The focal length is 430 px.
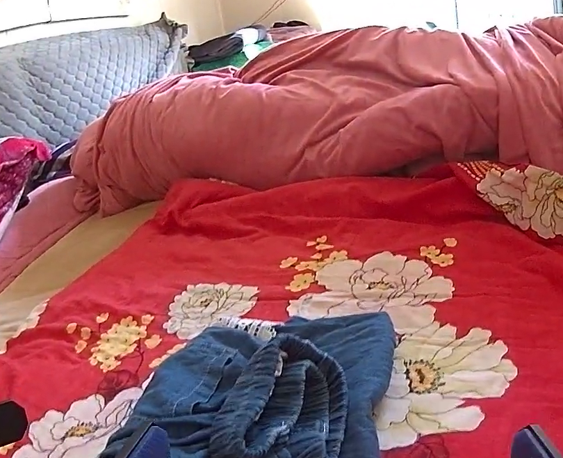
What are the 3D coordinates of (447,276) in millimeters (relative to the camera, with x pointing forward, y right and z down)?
(444, 183, 49)

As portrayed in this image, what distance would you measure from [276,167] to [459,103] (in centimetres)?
31.1

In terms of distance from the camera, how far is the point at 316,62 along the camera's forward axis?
0.815 meters

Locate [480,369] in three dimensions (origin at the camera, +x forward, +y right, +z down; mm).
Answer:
(306, 162, 111)

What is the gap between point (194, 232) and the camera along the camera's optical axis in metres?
0.705

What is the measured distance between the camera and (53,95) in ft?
4.363

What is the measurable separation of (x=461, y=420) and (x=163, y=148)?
29.37 inches

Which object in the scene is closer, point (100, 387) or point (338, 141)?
point (100, 387)

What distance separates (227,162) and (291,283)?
344mm

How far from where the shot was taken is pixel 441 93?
22.92 inches

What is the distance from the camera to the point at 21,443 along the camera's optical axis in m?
0.314

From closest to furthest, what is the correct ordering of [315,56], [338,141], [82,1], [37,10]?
[338,141] < [315,56] < [37,10] < [82,1]

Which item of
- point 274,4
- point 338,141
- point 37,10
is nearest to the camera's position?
point 338,141

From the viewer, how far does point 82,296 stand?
55.1cm

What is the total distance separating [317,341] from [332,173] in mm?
378

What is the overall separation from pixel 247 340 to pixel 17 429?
21.2cm

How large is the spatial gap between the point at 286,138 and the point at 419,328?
43.8 cm

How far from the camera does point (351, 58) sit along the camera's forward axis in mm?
772

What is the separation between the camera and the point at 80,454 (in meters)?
0.293

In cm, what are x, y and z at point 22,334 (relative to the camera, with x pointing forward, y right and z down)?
(50.7, -36.8, 12.6)

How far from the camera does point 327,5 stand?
2.691m

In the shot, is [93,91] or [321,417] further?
[93,91]

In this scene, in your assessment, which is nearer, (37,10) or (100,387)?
(100,387)
